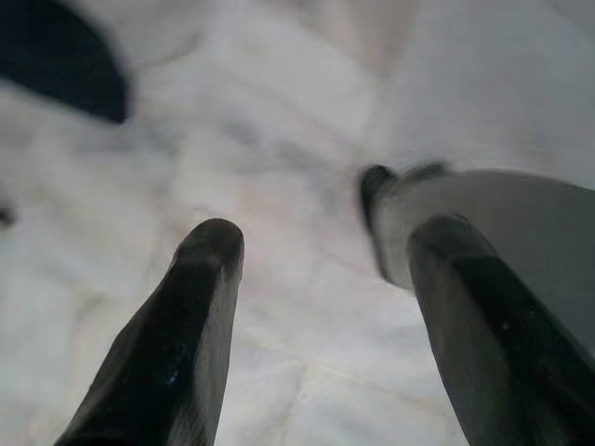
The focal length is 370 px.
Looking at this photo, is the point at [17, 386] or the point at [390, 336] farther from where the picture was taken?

The point at [17, 386], I'd say.

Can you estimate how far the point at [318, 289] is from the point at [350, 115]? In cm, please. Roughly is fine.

About 27 cm.

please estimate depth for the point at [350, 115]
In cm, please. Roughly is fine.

The point at [350, 115] sits about 55 cm away.

